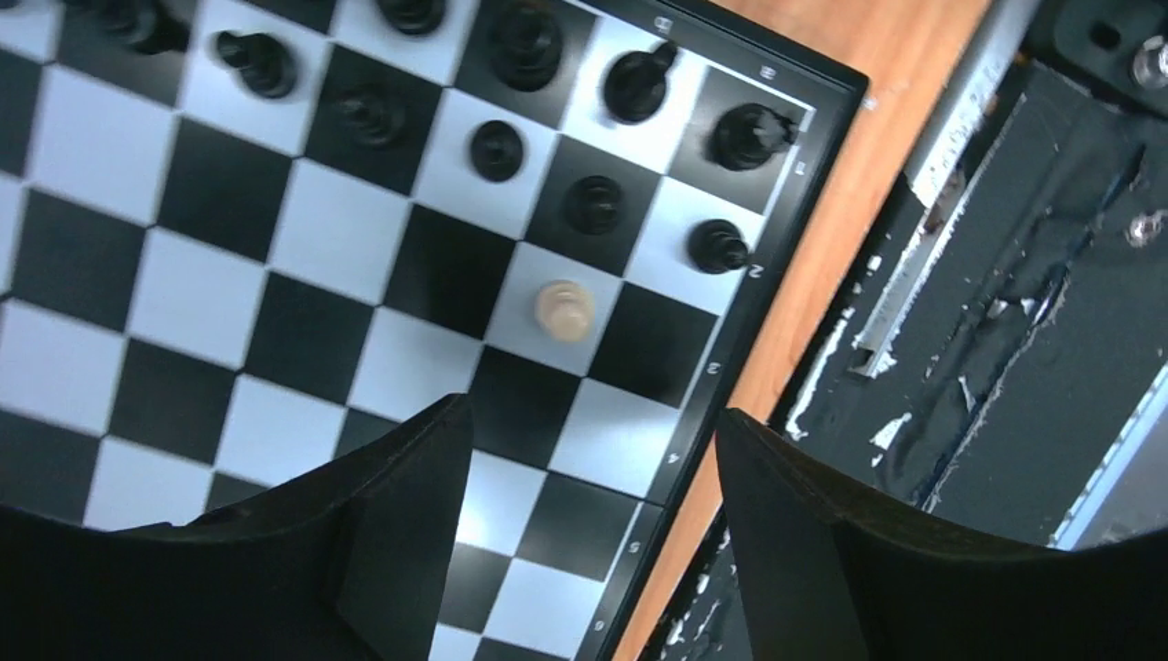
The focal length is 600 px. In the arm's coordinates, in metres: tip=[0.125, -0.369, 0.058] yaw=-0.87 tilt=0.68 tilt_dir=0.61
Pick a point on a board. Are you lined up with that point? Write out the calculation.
Board: pixel (277, 274)
Where the gripper would land if lowered vertically: (585, 378)
Gap right in the picture: about -0.087 m
Gap up in the picture: about 0.032 m
Picture right, in the arm's axes = (cos(yaw), sin(yaw)) = (cos(-0.87), sin(-0.87)) = (0.645, -0.764)
Picture up, in the arm's axes = (-sin(yaw), cos(yaw)) = (0.764, 0.645)
Move = gap right * picture right + gap up * picture up = -0.087 * (0.645, -0.764) + 0.032 * (0.764, 0.645) = (-0.032, 0.087) m
New position = tip + move = (0.125, -0.369) + (-0.032, 0.087) = (0.093, -0.282) m
Distance to move = sqrt((-0.032)^2 + 0.087^2) = 0.093 m
Lined up (within 0.02 m)? 0.093 >= 0.02, so no
